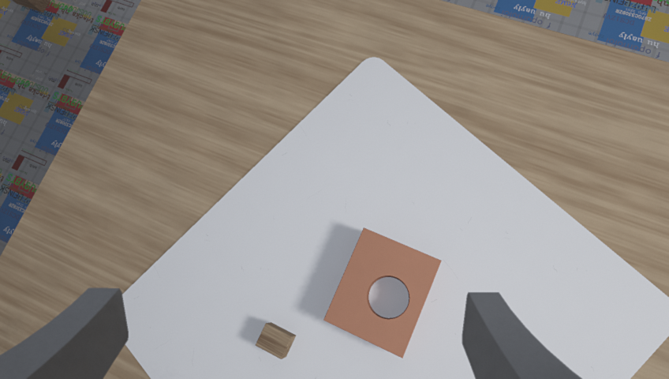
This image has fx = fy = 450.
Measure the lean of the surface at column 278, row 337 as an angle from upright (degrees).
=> 90 degrees
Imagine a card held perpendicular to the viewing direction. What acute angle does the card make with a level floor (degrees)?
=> 16 degrees
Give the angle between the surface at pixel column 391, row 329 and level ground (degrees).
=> 0 degrees
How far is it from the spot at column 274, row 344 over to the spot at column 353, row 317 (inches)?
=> 3 in
